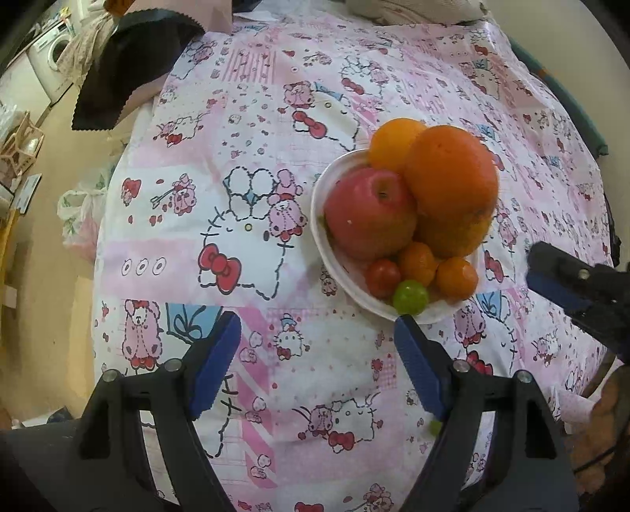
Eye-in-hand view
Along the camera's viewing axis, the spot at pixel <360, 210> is 181 millimetres out.
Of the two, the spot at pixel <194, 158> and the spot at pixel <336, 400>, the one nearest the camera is the spot at pixel <336, 400>.
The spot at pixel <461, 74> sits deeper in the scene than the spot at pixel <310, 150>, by 196 millimetres.
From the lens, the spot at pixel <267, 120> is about 266 millimetres away.
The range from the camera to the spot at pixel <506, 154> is 343 millimetres.
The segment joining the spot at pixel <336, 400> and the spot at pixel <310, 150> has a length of 259 millimetres.
